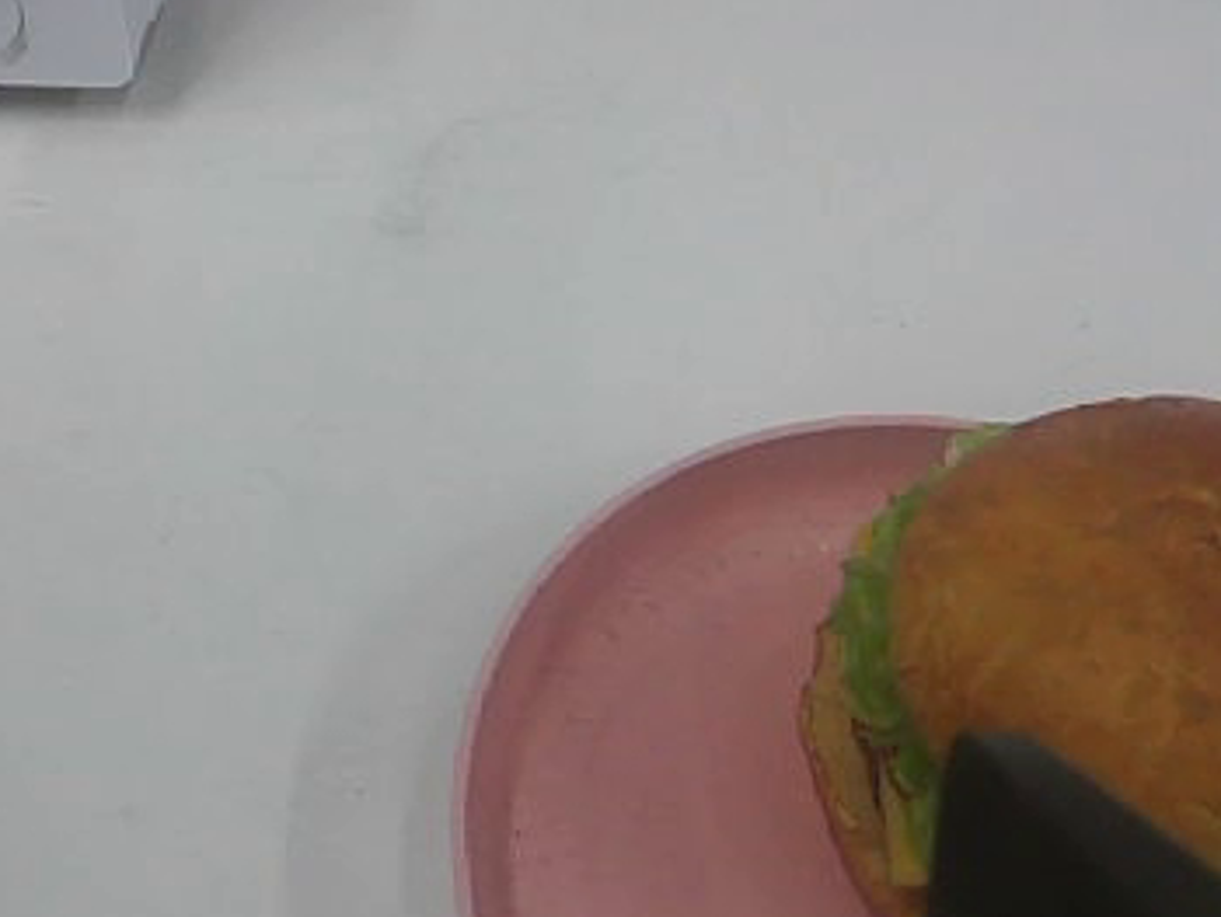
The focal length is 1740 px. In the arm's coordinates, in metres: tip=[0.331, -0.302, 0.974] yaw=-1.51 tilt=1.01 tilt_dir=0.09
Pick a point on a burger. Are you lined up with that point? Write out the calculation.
Burger: pixel (1159, 657)
Going straight down, the gripper lands: below the picture
Error right in the picture ≈ 0.123 m
Error up in the picture ≈ 0.095 m
Picture right, in the arm's axes = (cos(yaw), sin(yaw)) = (cos(-1.51), sin(-1.51)) = (0.061, -0.998)
Picture up, in the arm's axes = (-sin(yaw), cos(yaw)) = (0.998, 0.061)
Move = error right × picture right + error up × picture up = 0.123 × (0.061, -0.998) + 0.095 × (0.998, 0.061) = (0.102, -0.117) m
Target = tip + move = (0.331, -0.302) + (0.102, -0.117) = (0.433, -0.419) m
Length of the move = √(0.102² + (-0.117)²) = 0.155 m
Lined up (within 0.02 m)? 0.155 ≥ 0.02, so no
